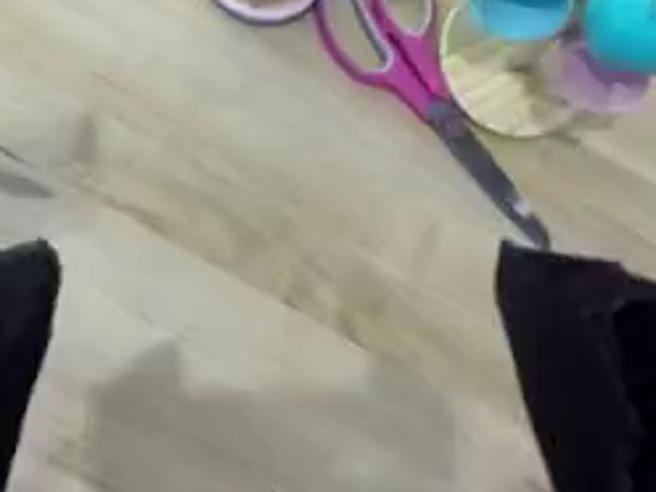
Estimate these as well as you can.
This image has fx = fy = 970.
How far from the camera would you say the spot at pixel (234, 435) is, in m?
The camera is 0.537 m from the spot at pixel (234, 435).
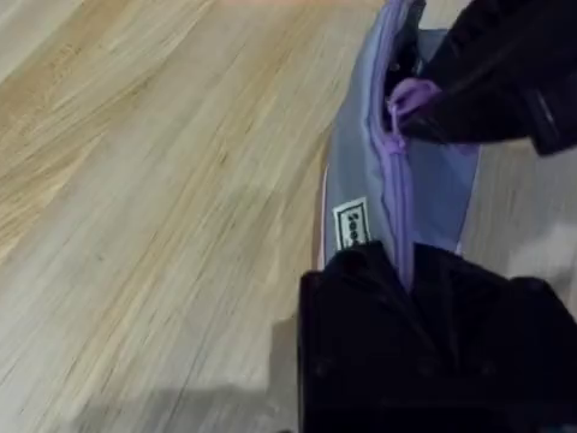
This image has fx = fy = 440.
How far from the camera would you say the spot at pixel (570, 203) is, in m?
The camera is 0.302 m from the spot at pixel (570, 203).
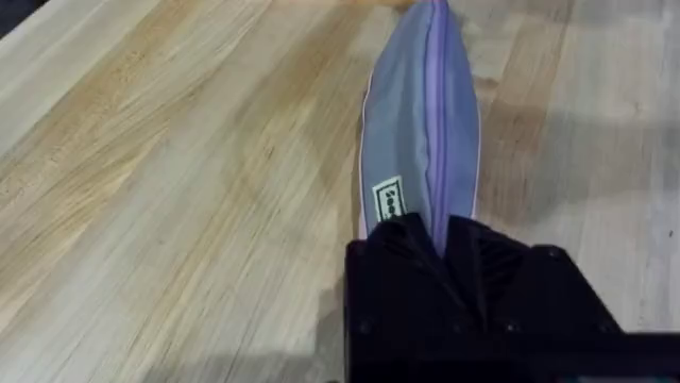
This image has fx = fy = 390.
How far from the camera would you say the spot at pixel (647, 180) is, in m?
The camera is 0.314 m from the spot at pixel (647, 180).
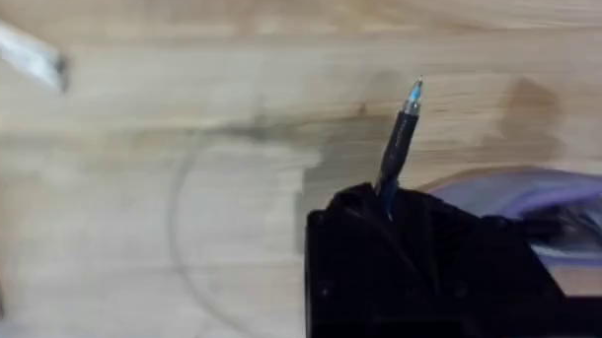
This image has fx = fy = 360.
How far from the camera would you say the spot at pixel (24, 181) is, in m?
The camera is 0.373 m from the spot at pixel (24, 181).
